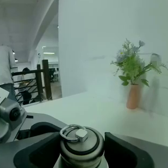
- What is the direct line distance between the surface at (140, 85) and the surface at (154, 72)? A rough figure will do.
- The surface at (140, 85) and the surface at (154, 72) are 4 in apart.
- Please tell me the depth of the surface at (74, 123) as seen from the camera. A rough figure will do.
- From the lens, the surface at (74, 123) is about 12 in away.
- The surface at (134, 37) — depth? A rough figure will do.
- The z-distance from the camera to the surface at (134, 37) is 15 in.
- depth from camera for the surface at (12, 55)
A rough figure will do.
- The range from the camera to the surface at (12, 55) is 43 in.
- What's the camera-distance offset of the surface at (85, 31) beyond the surface at (140, 85)? A rough figure will do.
- The extra depth of the surface at (85, 31) over the surface at (140, 85) is 11 in.
- Determine whether the surface at (154, 72) is positioned at a distance of less than 7 in from the camera.
- no
- From this vantage point, how far off is the surface at (90, 134)? A rough figure will do.
- The surface at (90, 134) has a depth from the camera of 3 in.
- What's the as-the-crow-flies distance from the surface at (12, 55) to the surface at (74, 123)? A rough figure will do.
- The distance of the surface at (12, 55) from the surface at (74, 123) is about 61 in.
